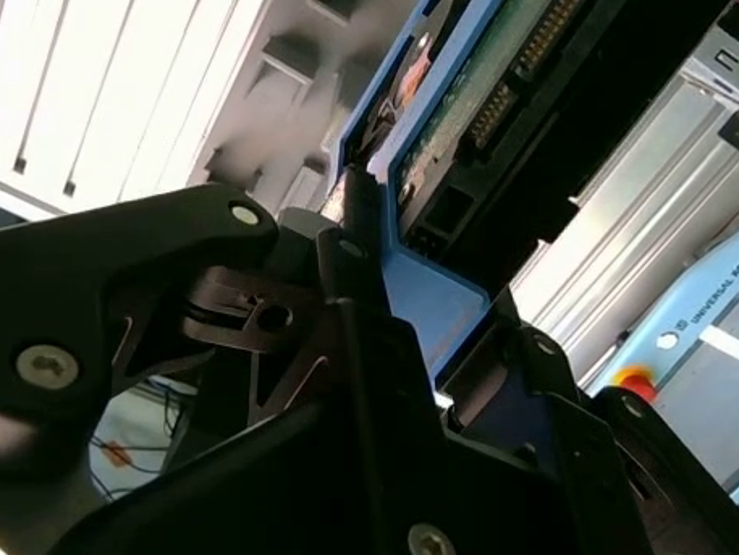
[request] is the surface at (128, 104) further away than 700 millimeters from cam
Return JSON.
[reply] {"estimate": false}
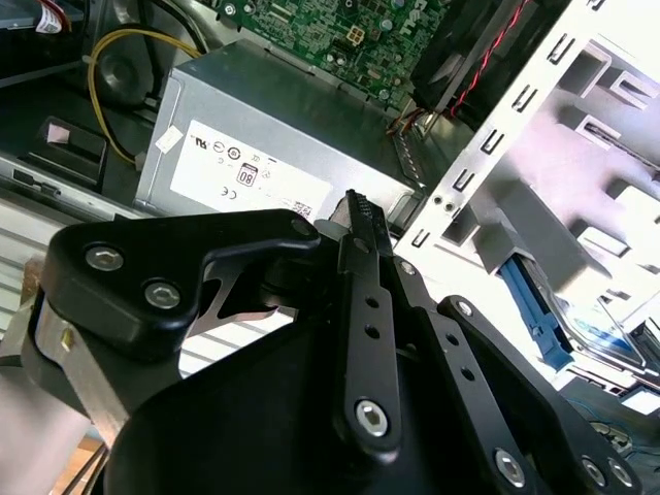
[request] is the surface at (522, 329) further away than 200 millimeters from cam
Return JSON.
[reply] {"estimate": true}
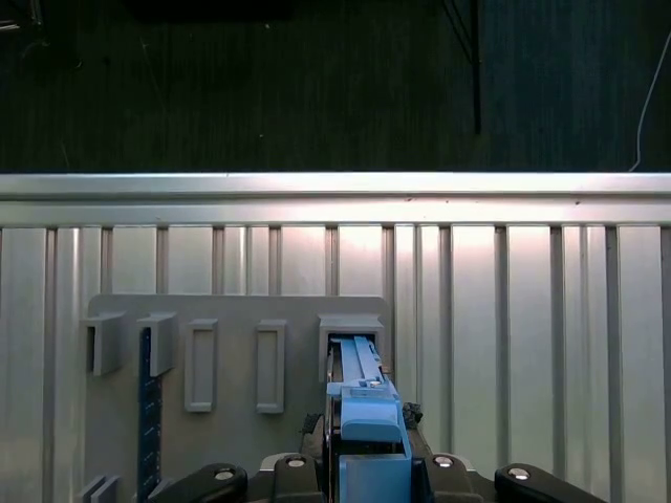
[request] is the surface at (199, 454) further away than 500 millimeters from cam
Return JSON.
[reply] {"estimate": false}
